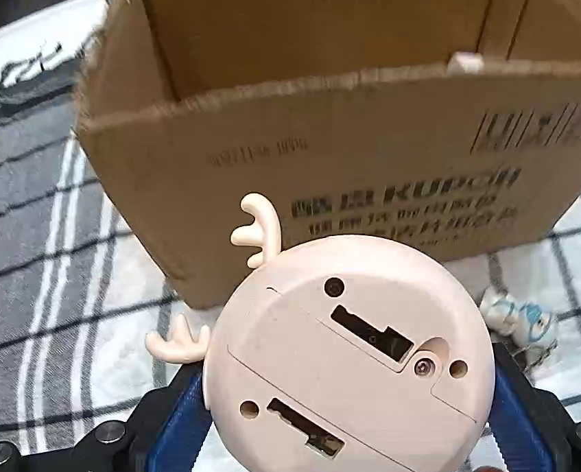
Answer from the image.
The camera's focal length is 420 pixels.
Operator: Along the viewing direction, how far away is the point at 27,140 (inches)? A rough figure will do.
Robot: 13in.
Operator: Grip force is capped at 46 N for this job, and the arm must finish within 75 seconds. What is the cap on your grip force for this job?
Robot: 46 N
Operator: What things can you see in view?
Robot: A cardboard box, a pink antlered object, a checked cloth, a small blue-and-white item, and gripper fingers
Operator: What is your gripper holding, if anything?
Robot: A round pale pink object with antler shapes
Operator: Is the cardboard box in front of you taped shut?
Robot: No, its top is open
